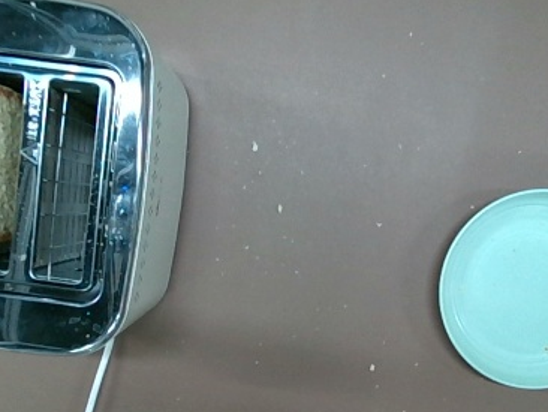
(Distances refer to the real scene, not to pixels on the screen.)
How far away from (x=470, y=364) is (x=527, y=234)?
0.14 meters

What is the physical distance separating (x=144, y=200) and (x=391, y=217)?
0.27 meters

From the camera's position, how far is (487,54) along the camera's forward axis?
1.917 feet

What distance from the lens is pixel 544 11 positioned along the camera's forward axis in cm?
58.4

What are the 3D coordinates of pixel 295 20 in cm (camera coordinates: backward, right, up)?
(-58.7, 2.2, 18.1)

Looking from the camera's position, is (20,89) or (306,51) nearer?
(20,89)

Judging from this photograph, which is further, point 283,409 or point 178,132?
point 283,409

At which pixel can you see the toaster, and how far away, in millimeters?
(150, 195), 433 millimeters

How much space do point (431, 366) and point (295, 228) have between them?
200 mm

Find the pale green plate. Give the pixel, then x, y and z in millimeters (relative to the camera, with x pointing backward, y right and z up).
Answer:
[538, 289], at (-575, 267, -85)

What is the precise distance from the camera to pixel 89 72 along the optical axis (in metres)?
0.40

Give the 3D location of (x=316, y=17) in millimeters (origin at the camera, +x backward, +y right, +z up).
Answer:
(-587, 42, 184)

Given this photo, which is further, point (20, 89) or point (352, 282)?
point (352, 282)

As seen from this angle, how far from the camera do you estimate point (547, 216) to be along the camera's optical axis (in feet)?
1.88

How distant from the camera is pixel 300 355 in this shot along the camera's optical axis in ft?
1.92

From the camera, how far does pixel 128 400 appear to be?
588 millimetres

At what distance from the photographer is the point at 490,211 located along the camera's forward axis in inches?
22.28

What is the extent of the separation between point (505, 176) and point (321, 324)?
0.24m

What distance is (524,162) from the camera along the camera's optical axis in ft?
1.91
